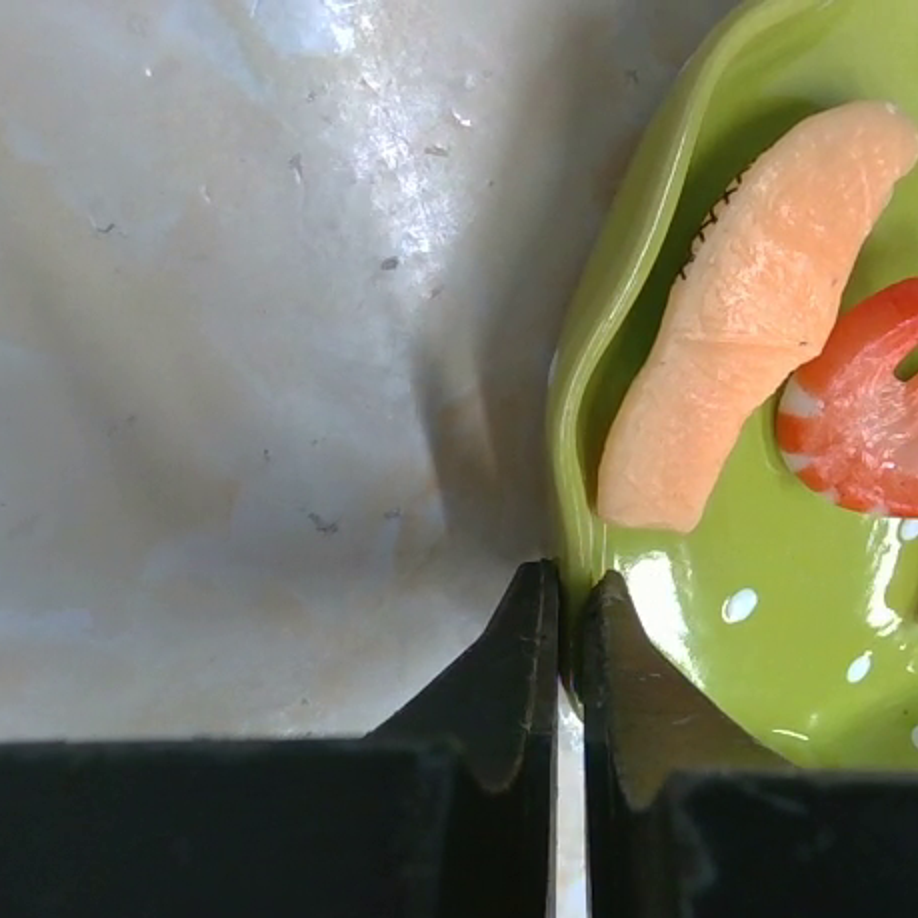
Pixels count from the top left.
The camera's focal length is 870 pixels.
Operator: If this photo were printed on thin paper and viewed from the printed side, on which side would the shrimp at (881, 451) be: left or right?
Robot: right
Operator: Dragging the shrimp to the left in the image: away from the centre or toward the centre?
Robot: toward the centre
